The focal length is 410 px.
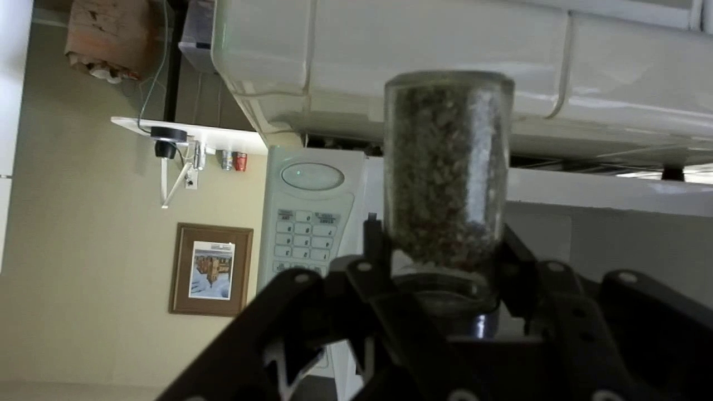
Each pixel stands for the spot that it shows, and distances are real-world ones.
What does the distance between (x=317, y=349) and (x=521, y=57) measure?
0.213 metres

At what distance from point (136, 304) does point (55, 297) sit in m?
0.455

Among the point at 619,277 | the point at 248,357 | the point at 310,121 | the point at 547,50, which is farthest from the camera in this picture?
the point at 310,121

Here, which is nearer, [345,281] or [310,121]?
[345,281]

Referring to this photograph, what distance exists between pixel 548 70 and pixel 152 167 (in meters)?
2.622

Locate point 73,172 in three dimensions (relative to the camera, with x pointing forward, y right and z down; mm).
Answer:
(2423, -1697, -177)

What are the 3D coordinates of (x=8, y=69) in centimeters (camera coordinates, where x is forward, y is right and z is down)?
(203.8, -175.4, -65.9)

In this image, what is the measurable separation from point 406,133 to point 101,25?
2.486 metres

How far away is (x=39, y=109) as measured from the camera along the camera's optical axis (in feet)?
7.837

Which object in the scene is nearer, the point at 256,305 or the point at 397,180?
the point at 256,305

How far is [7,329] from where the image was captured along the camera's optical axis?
7.876ft

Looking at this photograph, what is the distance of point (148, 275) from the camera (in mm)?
2490

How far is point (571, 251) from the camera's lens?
2.452 ft

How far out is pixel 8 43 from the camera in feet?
6.676

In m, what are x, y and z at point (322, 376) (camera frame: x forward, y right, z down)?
(0.410, -0.038, 0.175)

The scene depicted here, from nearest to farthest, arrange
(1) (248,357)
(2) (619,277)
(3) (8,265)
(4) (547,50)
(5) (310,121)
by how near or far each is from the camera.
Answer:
(1) (248,357), (2) (619,277), (4) (547,50), (5) (310,121), (3) (8,265)

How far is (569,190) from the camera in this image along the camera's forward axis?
1.438ft

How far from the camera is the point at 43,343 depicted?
2.426 metres

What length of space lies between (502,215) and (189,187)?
8.568 ft

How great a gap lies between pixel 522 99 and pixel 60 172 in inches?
112.50

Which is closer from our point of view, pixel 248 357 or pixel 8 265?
pixel 248 357

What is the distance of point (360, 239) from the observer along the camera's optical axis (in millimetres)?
439

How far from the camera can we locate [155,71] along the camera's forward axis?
235.1 cm
